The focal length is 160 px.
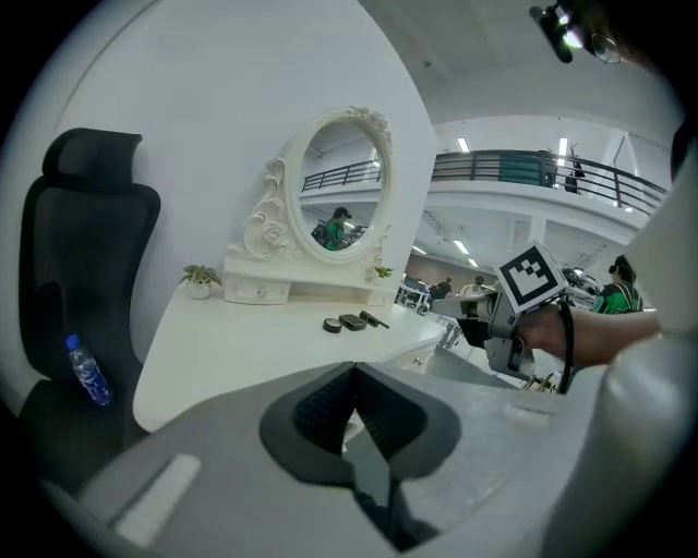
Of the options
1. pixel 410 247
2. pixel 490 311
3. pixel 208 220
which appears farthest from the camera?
pixel 410 247

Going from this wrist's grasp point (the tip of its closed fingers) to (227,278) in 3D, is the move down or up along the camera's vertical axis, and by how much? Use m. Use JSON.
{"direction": "up", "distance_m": 0.060}

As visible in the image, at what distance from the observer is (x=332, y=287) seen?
0.704 m

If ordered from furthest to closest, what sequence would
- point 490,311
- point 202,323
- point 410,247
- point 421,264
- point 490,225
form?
1. point 421,264
2. point 490,225
3. point 410,247
4. point 202,323
5. point 490,311

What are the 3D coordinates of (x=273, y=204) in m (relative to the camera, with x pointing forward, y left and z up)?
(0.450, 0.234, 0.235)

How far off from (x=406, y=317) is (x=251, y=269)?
25.52 inches

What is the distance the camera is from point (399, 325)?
60.3 cm

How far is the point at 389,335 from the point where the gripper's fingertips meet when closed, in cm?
41.0

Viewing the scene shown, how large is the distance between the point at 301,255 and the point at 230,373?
0.454 meters

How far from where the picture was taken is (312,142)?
483mm

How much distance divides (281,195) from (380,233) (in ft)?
1.637

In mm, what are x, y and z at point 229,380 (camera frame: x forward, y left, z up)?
(167, 157, -131)

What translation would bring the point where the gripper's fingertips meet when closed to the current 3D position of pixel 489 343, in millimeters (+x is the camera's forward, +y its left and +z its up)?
(66, -180, -32)

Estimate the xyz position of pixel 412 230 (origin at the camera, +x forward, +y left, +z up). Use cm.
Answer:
(104.6, -42.3, 34.3)

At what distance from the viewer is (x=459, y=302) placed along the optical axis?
0.666 feet

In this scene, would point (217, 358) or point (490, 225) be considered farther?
point (490, 225)

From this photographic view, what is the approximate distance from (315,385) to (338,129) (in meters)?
0.799

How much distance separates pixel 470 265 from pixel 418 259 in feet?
5.259

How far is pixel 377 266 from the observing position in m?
0.837

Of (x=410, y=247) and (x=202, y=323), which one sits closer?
(x=202, y=323)

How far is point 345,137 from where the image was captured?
0.564 metres

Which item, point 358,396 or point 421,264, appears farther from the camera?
point 421,264

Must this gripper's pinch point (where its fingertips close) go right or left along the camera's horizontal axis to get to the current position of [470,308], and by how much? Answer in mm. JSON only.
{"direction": "right", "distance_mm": 155}

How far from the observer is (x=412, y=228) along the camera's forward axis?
1.035 m

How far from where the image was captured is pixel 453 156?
255.5 centimetres

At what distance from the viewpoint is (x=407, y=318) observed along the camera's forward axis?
715mm

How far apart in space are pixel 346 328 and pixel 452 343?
2948 mm
